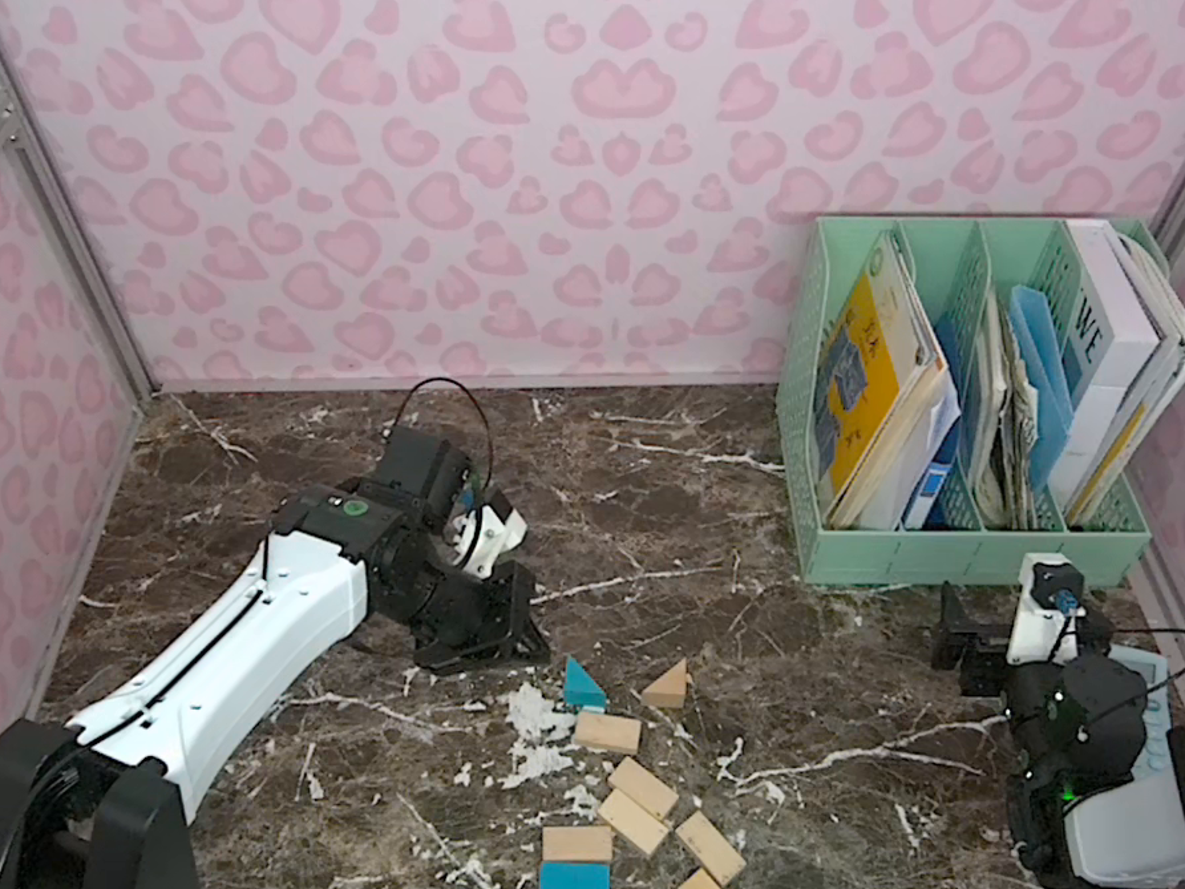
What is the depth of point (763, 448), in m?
1.171
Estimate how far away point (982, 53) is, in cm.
96.1
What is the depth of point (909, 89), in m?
0.990
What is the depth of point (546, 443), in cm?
117.5
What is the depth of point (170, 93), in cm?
98.1
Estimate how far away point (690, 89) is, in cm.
99.0
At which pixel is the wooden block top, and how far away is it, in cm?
(594, 731), 93.4 cm
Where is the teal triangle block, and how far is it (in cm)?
(583, 690), 94.9 cm
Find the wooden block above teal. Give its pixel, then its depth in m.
(561, 844), 0.865 m
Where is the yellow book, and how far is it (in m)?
(878, 358), 0.986 m
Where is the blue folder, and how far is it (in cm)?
(1039, 351), 91.1 cm
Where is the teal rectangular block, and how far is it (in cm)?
(558, 881), 84.5 cm
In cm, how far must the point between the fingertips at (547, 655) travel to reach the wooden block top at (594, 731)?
15.2
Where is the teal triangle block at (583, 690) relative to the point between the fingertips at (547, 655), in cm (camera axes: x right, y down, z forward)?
3.2, 5.7, 12.8
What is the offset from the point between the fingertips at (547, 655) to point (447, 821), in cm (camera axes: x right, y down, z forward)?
-9.2, 16.1, 6.7
